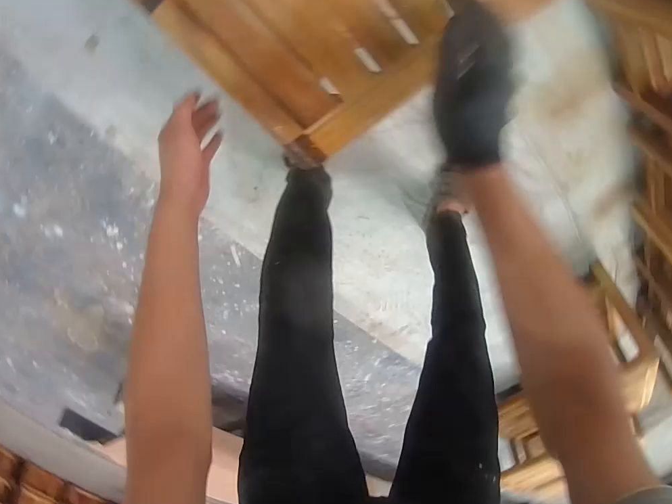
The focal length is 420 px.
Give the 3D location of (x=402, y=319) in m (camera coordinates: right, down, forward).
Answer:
(0.227, 0.234, 1.406)

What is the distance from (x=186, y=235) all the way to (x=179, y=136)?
107 mm

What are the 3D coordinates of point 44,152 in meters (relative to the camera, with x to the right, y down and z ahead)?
(-0.798, -0.246, 0.912)

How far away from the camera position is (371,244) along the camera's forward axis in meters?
1.163

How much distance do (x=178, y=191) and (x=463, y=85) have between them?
0.292 m

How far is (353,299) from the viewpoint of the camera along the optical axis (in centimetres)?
131.0

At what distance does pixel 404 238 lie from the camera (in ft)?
3.793

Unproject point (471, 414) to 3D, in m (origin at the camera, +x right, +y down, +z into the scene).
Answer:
(0.200, 0.246, 0.566)

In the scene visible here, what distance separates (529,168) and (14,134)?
1.414 m

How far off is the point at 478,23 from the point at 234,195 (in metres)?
0.829

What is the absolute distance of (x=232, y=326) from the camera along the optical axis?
4.388 ft

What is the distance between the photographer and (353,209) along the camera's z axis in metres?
1.082

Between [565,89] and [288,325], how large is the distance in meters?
0.858

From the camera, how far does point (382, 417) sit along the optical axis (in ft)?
5.976

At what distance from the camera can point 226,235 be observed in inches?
44.31

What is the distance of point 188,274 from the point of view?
1.307 ft

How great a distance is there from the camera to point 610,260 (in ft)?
4.171
